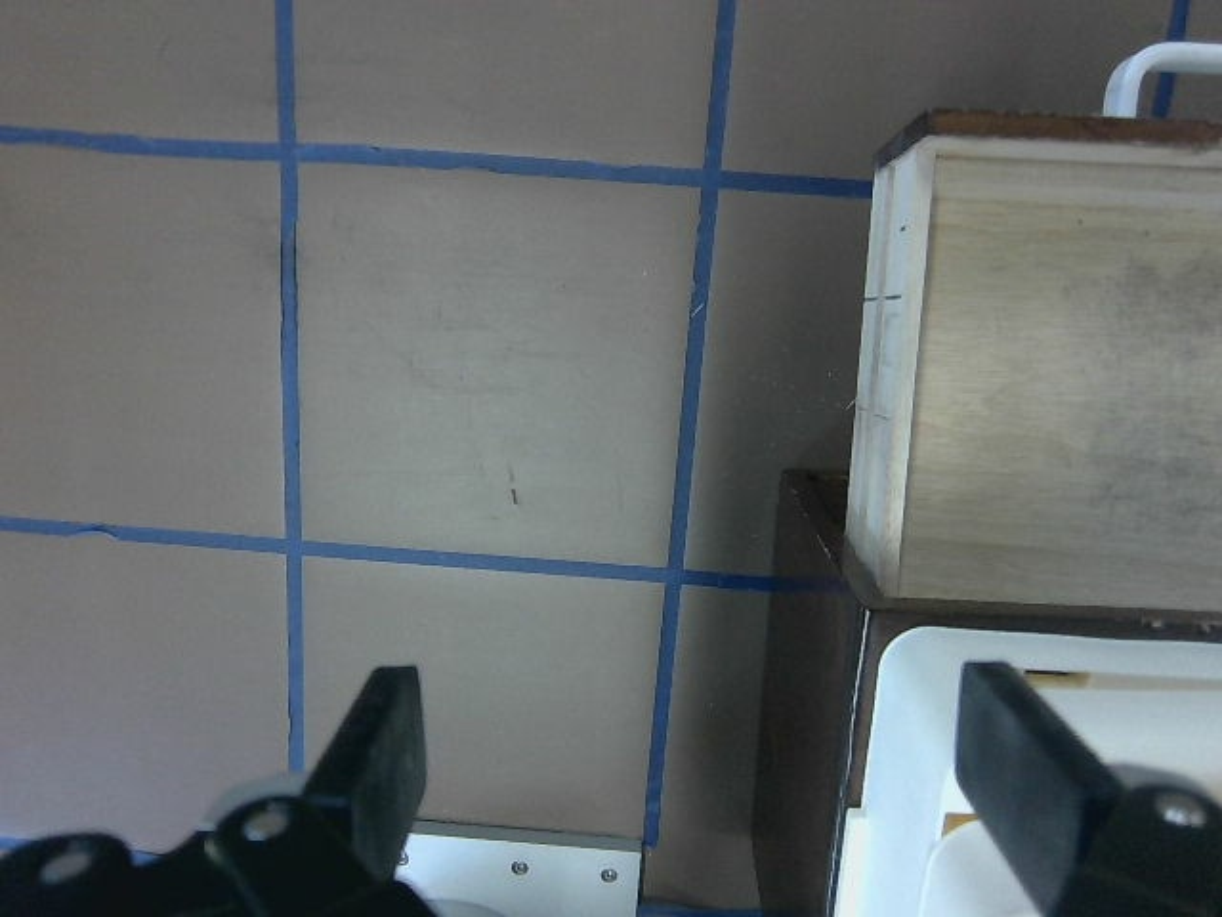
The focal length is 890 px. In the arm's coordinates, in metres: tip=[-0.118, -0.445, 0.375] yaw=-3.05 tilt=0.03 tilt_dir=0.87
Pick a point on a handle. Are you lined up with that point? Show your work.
Handle: pixel (1173, 56)
Where the gripper would land: (671, 379)
Error right in the picture ≈ 0.192 m
Error up in the picture ≈ 0.143 m
Picture right, in the arm's axes = (cos(yaw), sin(yaw)) = (cos(-3.05), sin(-3.05)) = (-0.996, -0.091)
Picture up, in the arm's axes = (-sin(yaw), cos(yaw)) = (0.091, -0.996)
Move = error right × picture right + error up × picture up = 0.192 × (-0.996, -0.091) + 0.143 × (0.091, -0.996) = (-0.178, -0.160) m
New position = tip + move = (-0.118, -0.445) + (-0.178, -0.160) = (-0.296, -0.605) m
Distance to move = √((-0.178)² + (-0.160)²) = 0.239 m
Lined up (within 0.02 m)? 0.239 ≥ 0.02, so no
